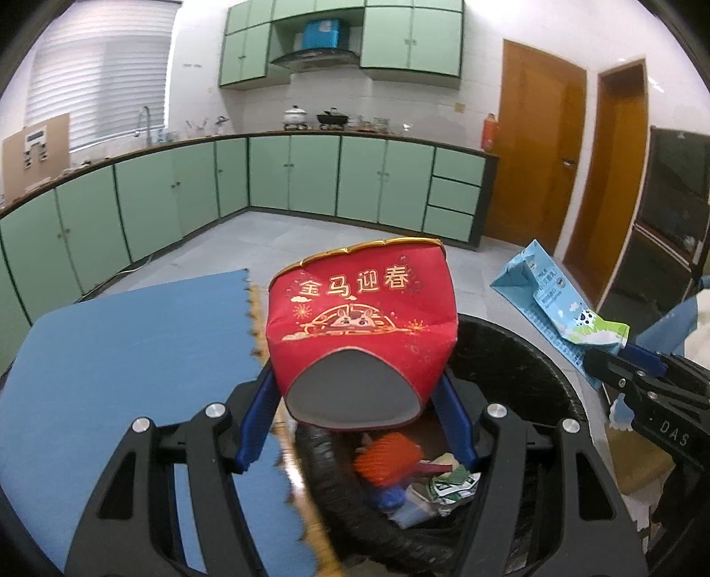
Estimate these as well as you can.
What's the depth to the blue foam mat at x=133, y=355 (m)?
0.264 m.
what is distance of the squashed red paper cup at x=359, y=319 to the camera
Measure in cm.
11.5 cm.
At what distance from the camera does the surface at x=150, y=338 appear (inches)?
11.6 in.
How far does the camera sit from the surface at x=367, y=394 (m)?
0.089 m.
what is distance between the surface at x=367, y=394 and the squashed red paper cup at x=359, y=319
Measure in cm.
3.5 cm.
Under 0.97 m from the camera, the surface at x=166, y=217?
No.
